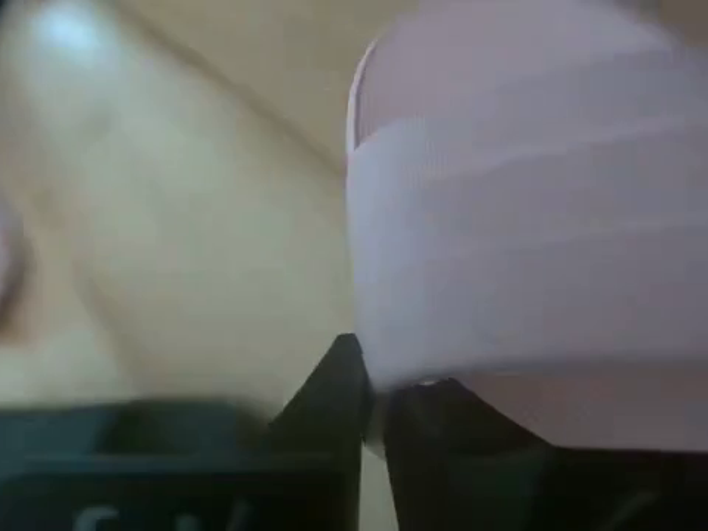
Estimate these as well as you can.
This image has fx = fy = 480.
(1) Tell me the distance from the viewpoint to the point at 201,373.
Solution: 20.5 centimetres
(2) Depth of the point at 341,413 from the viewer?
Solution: 6.8 centimetres
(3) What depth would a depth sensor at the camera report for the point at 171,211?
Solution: 23.9 centimetres
